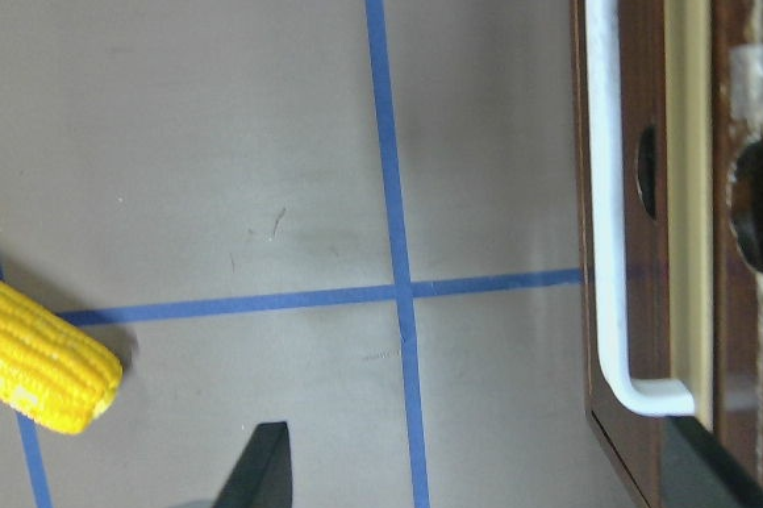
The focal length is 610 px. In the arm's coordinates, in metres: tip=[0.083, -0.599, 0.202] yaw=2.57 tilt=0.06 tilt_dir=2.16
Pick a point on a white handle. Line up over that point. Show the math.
White handle: pixel (608, 171)
Going straight down, the gripper lands at: (428, 259)
Error right in the image ≈ 0.053 m
Error up in the image ≈ 0.063 m
Image right, in the arm's axes = (cos(yaw), sin(yaw)) = (cos(2.57), sin(2.57)) = (-0.841, 0.541)
Image up, in the arm's axes = (-sin(yaw), cos(yaw)) = (-0.541, -0.841)
Move = error right × image right + error up × image up = 0.053 × (-0.841, 0.541) + 0.063 × (-0.541, -0.841) = (-0.079, -0.024) m
Target = tip + move = (0.083, -0.599) + (-0.079, -0.024) = (0.004, -0.623) m
Length of the move = √((-0.079)² + (-0.024)²) = 0.083 m
Lined up before moving (within 0.02 m)? 0.083 ≥ 0.02, so no
